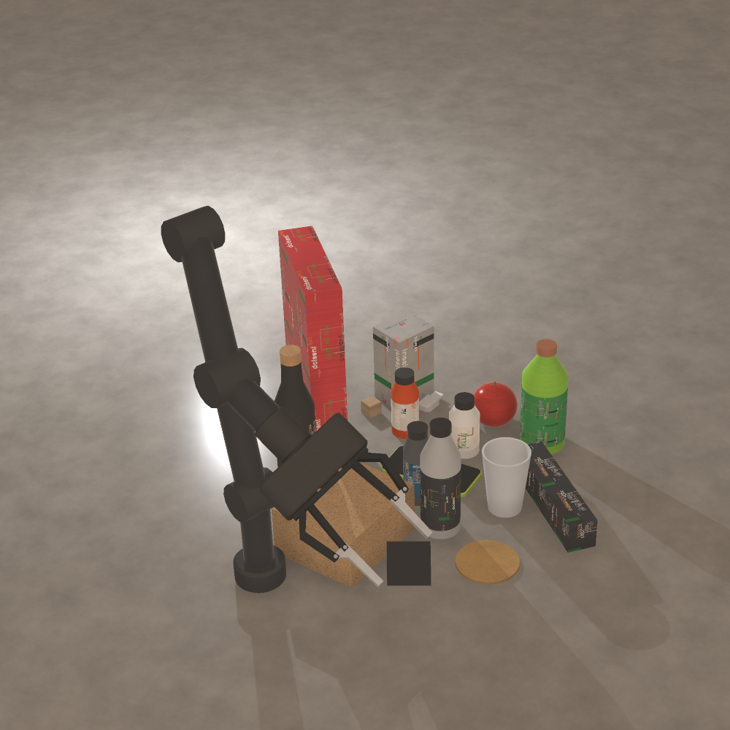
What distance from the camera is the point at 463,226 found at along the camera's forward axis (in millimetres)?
2853

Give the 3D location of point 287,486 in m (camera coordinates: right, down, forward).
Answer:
(-0.088, 0.139, 1.675)

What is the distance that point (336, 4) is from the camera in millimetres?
3922

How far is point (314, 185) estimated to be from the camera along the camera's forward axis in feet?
9.916

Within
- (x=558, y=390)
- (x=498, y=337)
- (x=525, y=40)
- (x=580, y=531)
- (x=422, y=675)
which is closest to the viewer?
(x=422, y=675)

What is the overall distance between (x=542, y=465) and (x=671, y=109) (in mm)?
1429

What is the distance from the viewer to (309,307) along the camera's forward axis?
208.4 cm

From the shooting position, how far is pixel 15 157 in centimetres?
317.5

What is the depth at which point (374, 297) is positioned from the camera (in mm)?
2638

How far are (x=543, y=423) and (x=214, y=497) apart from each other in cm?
50.3

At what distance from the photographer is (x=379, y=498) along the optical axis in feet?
6.657

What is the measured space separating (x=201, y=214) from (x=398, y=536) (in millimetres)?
563

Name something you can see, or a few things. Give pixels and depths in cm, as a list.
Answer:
- bottle [404, 401]: 224.0 cm

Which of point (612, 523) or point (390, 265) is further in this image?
point (390, 265)

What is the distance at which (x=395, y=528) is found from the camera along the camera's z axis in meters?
2.047

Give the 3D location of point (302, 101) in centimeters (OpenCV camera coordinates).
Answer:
(-14.4, -60.6, 338.2)

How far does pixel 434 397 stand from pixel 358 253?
0.518 m

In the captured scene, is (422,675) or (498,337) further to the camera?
(498,337)
